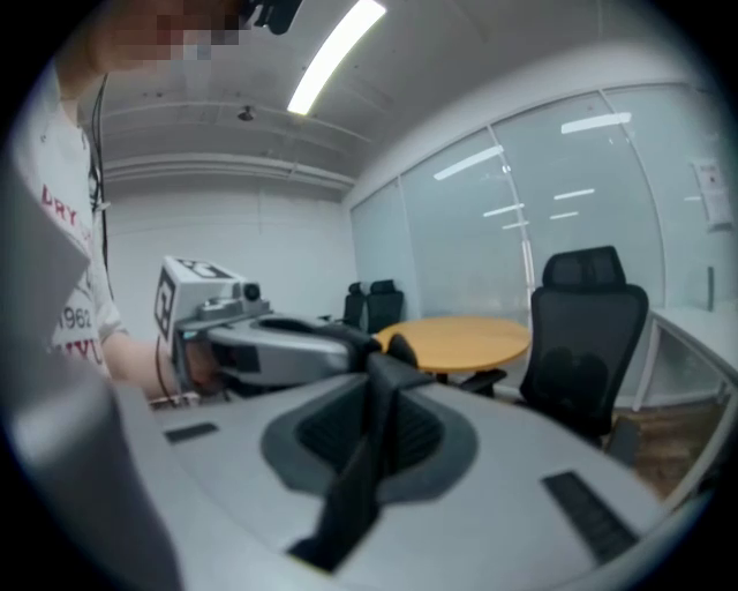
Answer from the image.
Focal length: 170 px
What's the as-the-crow-flies distance from the spot at x=266, y=209 to the spot at x=339, y=177?
(1) 208cm
(2) 395cm
(3) 110cm

(3) 110cm

From where this photo was taken, how far away is the spot at x=477, y=256?
(1) 129cm
(2) 226cm
(3) 396cm

(1) 129cm

How far is the spot at x=393, y=277 located from the spot at x=475, y=297?
(1) 63cm
(2) 95cm
(3) 41cm

(2) 95cm

